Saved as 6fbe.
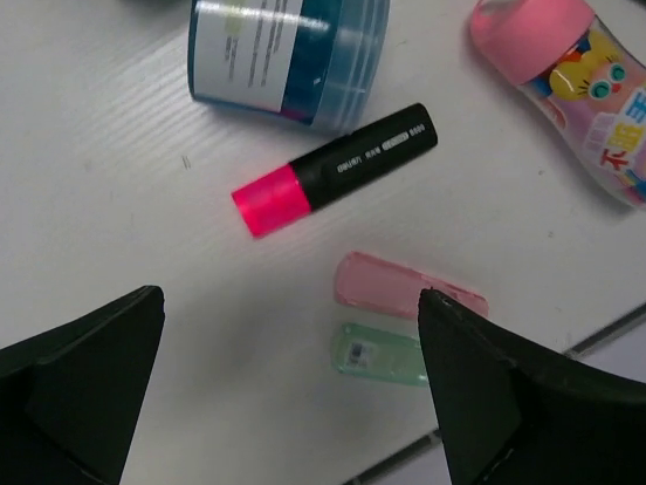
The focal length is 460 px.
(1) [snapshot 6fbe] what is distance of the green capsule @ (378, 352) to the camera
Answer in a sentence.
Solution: The distance from the camera to the green capsule @ (378, 352) is 9.6 in.
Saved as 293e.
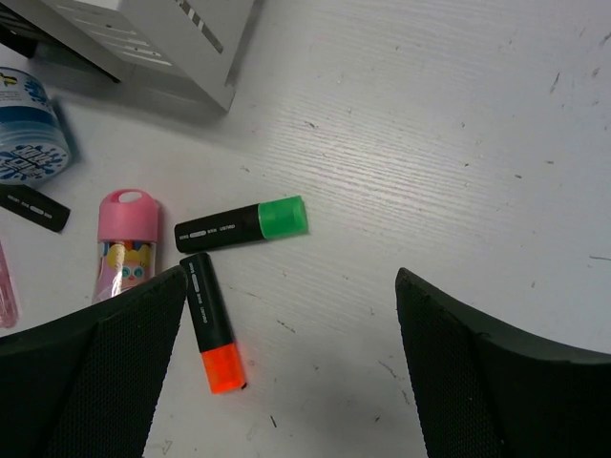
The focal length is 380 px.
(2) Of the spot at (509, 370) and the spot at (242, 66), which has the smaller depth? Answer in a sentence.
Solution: The spot at (509, 370) and the spot at (242, 66) differ in depth, and the closer of them is the spot at (509, 370).
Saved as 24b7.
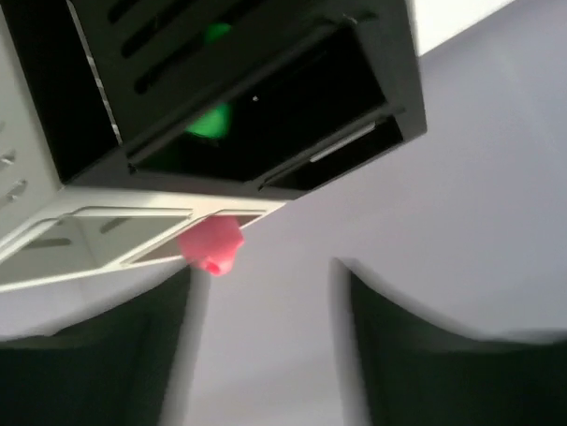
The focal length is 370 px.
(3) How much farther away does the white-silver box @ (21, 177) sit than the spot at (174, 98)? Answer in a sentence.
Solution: The front-to-back separation from the spot at (174, 98) back to the white-silver box @ (21, 177) is 1.0 in.
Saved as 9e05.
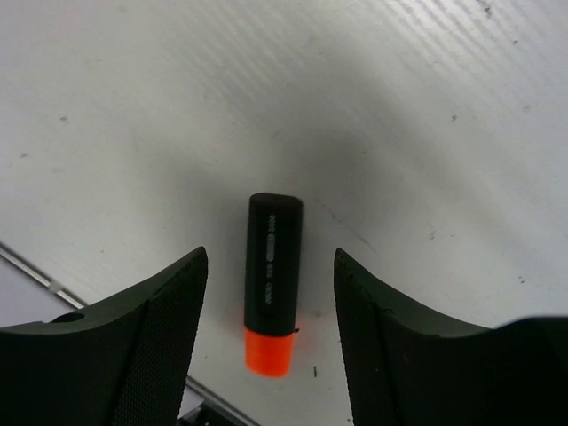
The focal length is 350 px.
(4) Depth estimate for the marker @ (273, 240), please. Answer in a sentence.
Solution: The range from the camera to the marker @ (273, 240) is 6.1 in.
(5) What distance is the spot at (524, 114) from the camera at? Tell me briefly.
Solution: The spot at (524, 114) sits 4.9 in from the camera.
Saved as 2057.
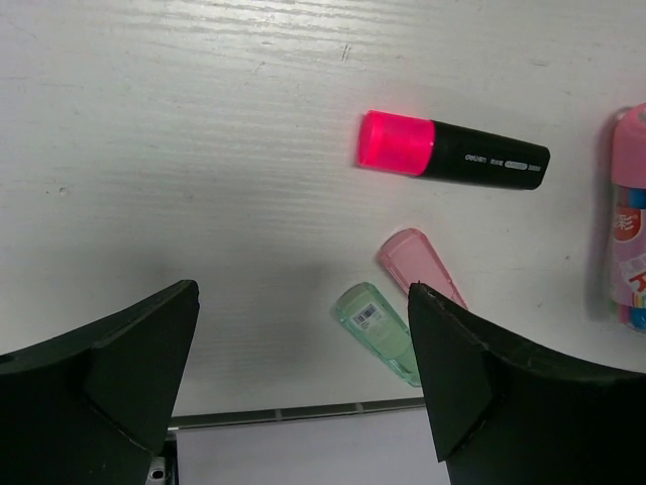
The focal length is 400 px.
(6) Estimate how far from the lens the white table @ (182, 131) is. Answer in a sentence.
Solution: As far as I can tell, the white table @ (182, 131) is 7.0 in from the camera.
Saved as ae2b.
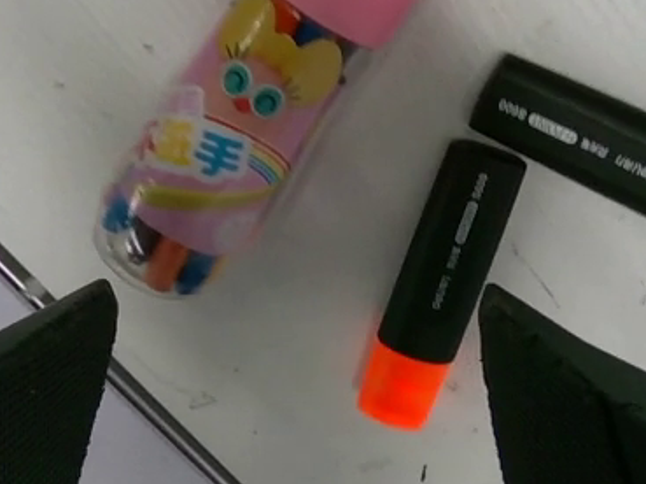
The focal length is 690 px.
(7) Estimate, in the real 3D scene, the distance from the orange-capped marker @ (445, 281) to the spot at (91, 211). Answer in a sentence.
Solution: The Euclidean distance from the orange-capped marker @ (445, 281) to the spot at (91, 211) measures 5.0 in.
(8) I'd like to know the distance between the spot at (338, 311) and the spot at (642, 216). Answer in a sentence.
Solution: The spot at (338, 311) and the spot at (642, 216) sit about 4.1 in from each other.
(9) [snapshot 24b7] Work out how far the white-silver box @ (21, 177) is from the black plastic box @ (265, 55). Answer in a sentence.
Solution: The white-silver box @ (21, 177) and the black plastic box @ (265, 55) sit about 3.8 in from each other.
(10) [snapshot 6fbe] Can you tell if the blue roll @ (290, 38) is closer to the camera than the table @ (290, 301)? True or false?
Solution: true
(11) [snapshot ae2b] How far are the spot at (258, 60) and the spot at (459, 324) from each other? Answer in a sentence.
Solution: As the crow flies, the spot at (258, 60) to the spot at (459, 324) is 4.3 in.
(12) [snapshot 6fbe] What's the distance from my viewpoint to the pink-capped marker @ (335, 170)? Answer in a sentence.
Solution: The range from the camera to the pink-capped marker @ (335, 170) is 8.8 in.
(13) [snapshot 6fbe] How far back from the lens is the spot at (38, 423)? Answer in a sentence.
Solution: The spot at (38, 423) lies at roughly 3.2 in from the camera.
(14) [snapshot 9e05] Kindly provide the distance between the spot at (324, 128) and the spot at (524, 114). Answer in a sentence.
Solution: As the crow flies, the spot at (324, 128) to the spot at (524, 114) is 2.9 in.
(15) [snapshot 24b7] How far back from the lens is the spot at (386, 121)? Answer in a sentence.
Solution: The camera is separated from the spot at (386, 121) by 9.5 in.
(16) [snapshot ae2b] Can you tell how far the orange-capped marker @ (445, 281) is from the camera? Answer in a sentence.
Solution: The camera sees the orange-capped marker @ (445, 281) at a depth of 8.5 in.
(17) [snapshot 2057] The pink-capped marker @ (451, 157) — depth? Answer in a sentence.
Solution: Measured from the camera, the pink-capped marker @ (451, 157) is 7.6 in away.
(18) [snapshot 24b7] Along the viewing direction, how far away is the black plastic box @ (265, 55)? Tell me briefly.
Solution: The depth of the black plastic box @ (265, 55) is 3.5 in.
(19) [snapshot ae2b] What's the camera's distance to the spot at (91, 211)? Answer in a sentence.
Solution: Along the camera's viewing axis, the spot at (91, 211) is 9.6 in out.
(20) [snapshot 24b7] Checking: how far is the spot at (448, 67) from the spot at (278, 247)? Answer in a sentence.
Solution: The segment joining the spot at (448, 67) and the spot at (278, 247) has a length of 13.5 in.
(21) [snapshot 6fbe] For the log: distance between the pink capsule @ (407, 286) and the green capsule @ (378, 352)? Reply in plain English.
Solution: Straight-line distance, the pink capsule @ (407, 286) to the green capsule @ (378, 352): 1.5 in.
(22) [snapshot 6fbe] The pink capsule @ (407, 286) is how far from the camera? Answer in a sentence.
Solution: In camera coordinates, the pink capsule @ (407, 286) has a depth of 9.5 in.
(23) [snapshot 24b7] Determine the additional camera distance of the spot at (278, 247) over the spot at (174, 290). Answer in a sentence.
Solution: The spot at (278, 247) is more remote from the camera than the spot at (174, 290) by 17.7 in.
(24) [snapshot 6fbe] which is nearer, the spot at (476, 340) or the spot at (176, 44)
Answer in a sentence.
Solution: In the comparison between the spot at (476, 340) and the spot at (176, 44), the closer to the camera is the spot at (476, 340).
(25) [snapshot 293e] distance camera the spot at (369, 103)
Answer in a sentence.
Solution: The z-distance from the camera to the spot at (369, 103) is 10.9 in.
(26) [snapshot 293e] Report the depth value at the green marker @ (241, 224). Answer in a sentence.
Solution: Measured from the camera, the green marker @ (241, 224) is 10.9 in away.
